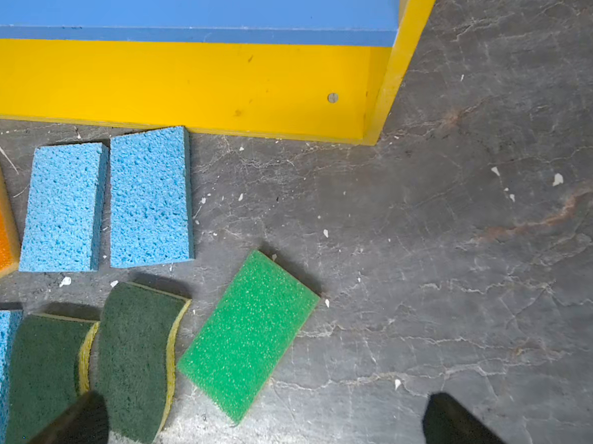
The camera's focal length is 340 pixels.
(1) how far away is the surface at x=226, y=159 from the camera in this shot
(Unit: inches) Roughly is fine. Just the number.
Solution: 13
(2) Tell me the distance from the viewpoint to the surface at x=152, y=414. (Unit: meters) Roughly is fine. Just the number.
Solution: 0.27
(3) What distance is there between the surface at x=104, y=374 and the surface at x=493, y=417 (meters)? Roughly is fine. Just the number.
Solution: 0.31
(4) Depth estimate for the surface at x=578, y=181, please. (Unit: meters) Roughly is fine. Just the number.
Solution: 0.30
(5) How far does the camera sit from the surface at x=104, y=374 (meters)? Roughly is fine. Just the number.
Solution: 0.28
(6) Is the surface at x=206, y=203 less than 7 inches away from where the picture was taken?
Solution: no
